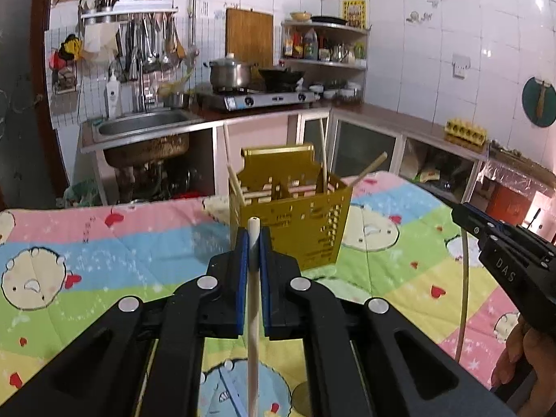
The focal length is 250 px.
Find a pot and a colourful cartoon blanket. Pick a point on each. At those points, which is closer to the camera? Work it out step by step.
Pot: at (229, 72), depth ≈ 130.4 cm
Colourful cartoon blanket: at (412, 260), depth ≈ 33.2 cm
Compare the depths: 33.2 < 130.4
Closer to the camera: colourful cartoon blanket
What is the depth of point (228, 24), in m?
1.54
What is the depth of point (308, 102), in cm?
157.1
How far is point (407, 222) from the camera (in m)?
0.42
